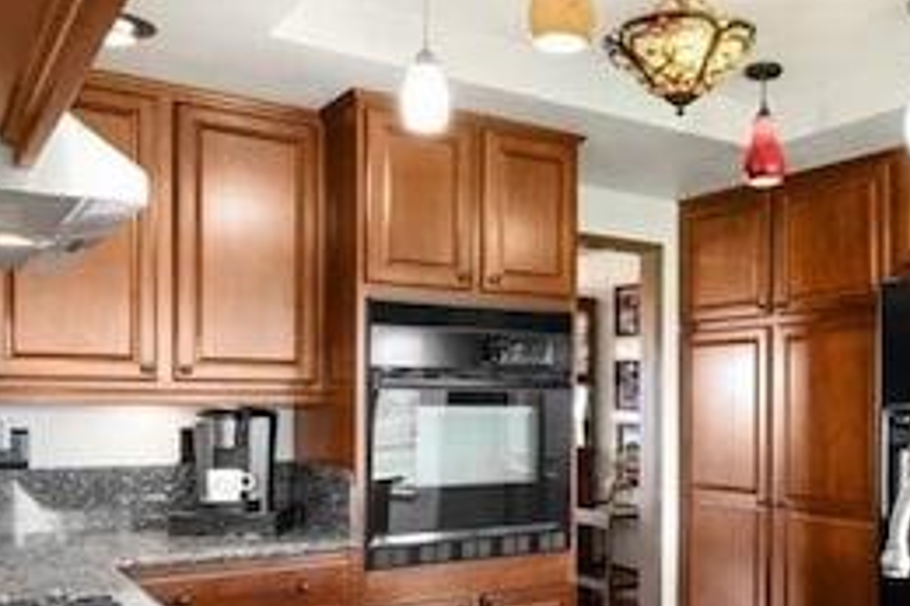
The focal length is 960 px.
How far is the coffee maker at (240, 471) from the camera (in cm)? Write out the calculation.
Opposite edges: (250, 407), (250, 521)
Real size ≈ 34.7 cm
Size in the image = 521 − 407 = 114 px
Distance = focal length × real size / size in the image = 960 × 34.7 / 114 = 292.2 cm
